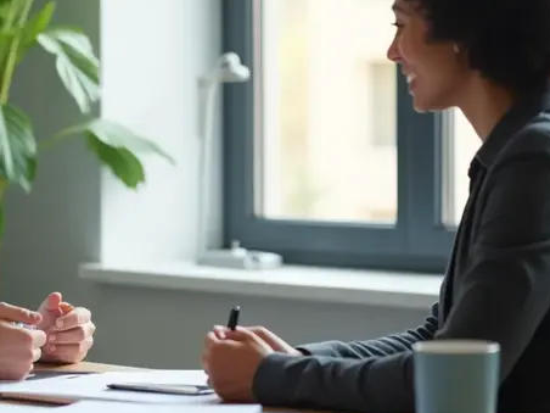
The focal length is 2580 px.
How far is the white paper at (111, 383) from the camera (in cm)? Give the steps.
Endpoints: (3, 390), (213, 390)
Actual size ≈ 25.3 cm
Size in the image = 213 − 3 = 210 px
Depth = focal length × actual size / size in the image = 2580 × 25.3 / 210 = 310.8 cm
